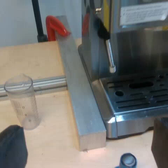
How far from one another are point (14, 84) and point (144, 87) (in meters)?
0.266

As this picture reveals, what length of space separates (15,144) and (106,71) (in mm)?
392

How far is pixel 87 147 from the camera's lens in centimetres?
39.8

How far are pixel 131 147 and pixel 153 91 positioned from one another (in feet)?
0.405

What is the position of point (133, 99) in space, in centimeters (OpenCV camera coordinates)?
(9.9, 3.1, 42.8)

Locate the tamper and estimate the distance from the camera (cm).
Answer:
(128, 161), 31.1 cm

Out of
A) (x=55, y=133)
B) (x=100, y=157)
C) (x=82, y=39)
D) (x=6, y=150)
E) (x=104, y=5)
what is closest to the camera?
(x=6, y=150)

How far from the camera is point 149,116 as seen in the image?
0.402 meters

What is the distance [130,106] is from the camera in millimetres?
414

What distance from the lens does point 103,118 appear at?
398 mm

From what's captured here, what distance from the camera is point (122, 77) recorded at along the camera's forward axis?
48.5 centimetres

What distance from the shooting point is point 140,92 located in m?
0.444

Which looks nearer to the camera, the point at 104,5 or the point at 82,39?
the point at 104,5

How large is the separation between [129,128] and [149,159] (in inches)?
2.53

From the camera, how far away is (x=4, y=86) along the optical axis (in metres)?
0.387

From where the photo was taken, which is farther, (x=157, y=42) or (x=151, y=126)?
(x=157, y=42)

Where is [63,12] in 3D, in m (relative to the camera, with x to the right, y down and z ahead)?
(-0.099, -0.341, 1.026)

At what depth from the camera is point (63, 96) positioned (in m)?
0.531
